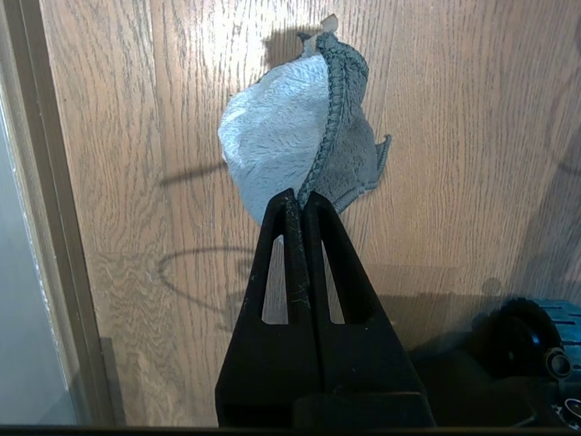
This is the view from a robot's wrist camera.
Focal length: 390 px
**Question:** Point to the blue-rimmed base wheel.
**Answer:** <573, 330>

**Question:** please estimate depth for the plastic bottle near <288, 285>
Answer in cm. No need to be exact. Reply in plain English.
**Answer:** I can't see the plastic bottle here.

